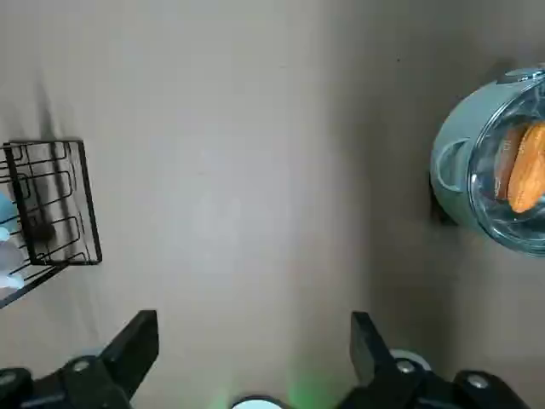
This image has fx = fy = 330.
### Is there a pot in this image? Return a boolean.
True

